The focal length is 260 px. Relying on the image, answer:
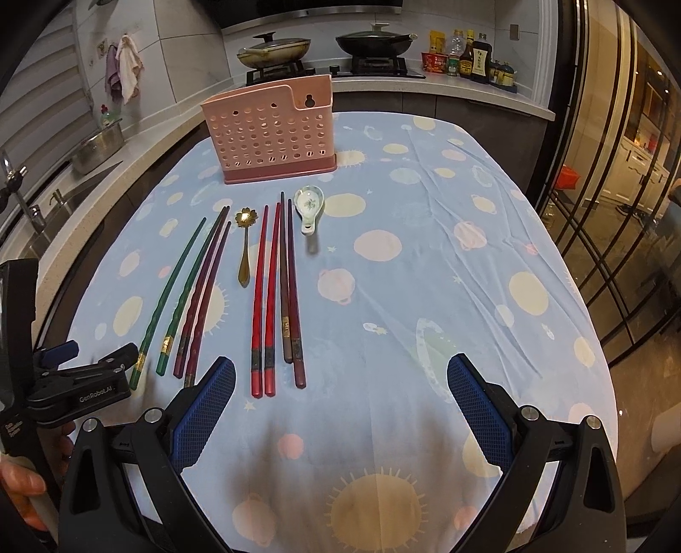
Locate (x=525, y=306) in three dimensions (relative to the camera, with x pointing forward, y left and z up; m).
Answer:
(0.214, -0.180, -0.020)

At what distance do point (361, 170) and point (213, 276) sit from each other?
0.848ft

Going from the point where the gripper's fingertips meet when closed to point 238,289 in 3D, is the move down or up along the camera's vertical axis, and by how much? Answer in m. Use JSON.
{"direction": "up", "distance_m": 0.033}

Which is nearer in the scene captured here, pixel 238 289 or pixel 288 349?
pixel 288 349

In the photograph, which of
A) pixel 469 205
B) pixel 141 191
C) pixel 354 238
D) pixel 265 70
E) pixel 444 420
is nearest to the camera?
pixel 444 420

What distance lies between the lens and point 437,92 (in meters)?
0.662

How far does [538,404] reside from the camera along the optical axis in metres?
0.156

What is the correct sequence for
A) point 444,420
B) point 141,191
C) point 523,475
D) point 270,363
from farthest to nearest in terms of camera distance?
point 141,191 → point 270,363 → point 444,420 → point 523,475

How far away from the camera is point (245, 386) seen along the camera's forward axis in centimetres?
18.7

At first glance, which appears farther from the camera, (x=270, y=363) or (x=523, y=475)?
(x=270, y=363)

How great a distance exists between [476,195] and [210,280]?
14.06 inches

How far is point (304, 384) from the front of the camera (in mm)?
184

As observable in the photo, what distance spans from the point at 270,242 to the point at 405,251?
5.74 inches

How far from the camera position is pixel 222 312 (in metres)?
0.231

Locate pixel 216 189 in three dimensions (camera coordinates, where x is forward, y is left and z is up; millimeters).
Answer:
(369, 201, 155)

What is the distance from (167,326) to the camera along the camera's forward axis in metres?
0.223

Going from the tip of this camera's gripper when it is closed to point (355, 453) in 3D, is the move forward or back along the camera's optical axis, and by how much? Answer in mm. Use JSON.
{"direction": "forward", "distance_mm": 24}

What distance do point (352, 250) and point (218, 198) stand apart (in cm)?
23.3

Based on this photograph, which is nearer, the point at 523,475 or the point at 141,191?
the point at 523,475

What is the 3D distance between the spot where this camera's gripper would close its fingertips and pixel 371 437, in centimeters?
7.7

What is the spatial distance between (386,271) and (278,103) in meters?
0.257

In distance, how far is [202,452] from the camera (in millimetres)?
151

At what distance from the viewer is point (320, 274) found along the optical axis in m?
0.251

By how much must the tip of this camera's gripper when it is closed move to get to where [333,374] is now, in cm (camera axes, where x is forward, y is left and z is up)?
(6.2, 0.7, -3.0)

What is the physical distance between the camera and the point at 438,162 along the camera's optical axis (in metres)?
0.383

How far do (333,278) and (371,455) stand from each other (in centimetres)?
15.7

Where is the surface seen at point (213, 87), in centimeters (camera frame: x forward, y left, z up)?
(85.7, 60.1, 92.5)
